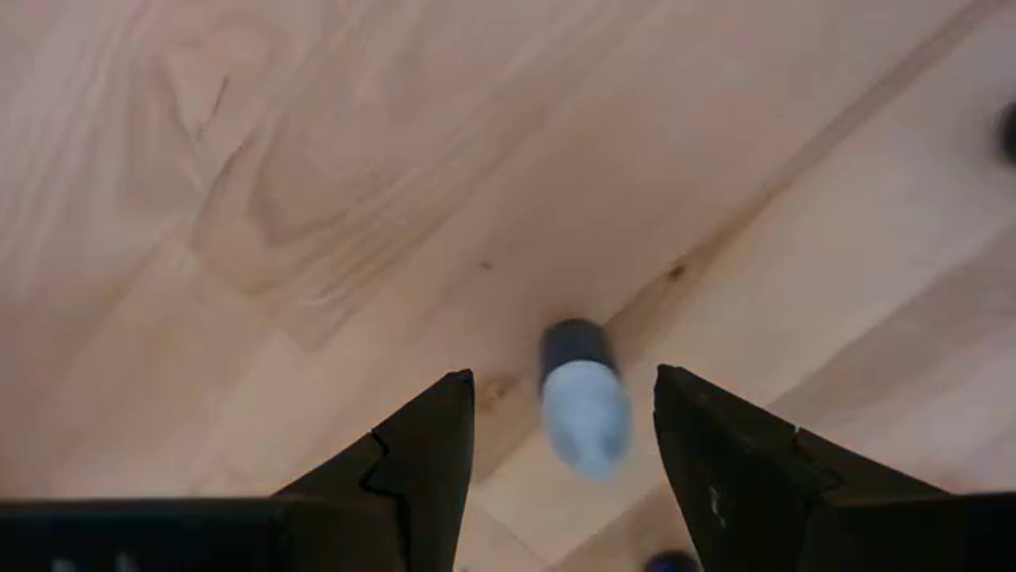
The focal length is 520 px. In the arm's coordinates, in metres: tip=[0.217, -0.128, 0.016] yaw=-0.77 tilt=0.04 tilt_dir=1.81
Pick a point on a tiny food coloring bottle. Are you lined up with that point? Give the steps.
Tiny food coloring bottle: pixel (583, 405)
Going straight down, the gripper lands at: (556, 345)
Gap right in the picture ≈ 0.006 m
Gap up in the picture ≈ -0.008 m
Picture right, in the arm's axes = (cos(yaw), sin(yaw)) = (cos(-0.77), sin(-0.77)) = (0.718, -0.696)
Picture up, in the arm's axes = (-sin(yaw), cos(yaw)) = (0.696, 0.718)
Move = gap right × picture right + gap up × picture up = 0.006 × (0.718, -0.696) + (-0.008) × (0.696, 0.718) = (-0.001, -0.010) m
Target = tip + move = (0.217, -0.128) + (-0.001, -0.010) = (0.216, -0.138) m
Distance to move = √((-0.001)² + (-0.010)²) = 0.010 m
Lined up (within 0.02 m)? 0.010 < 0.02, so yes
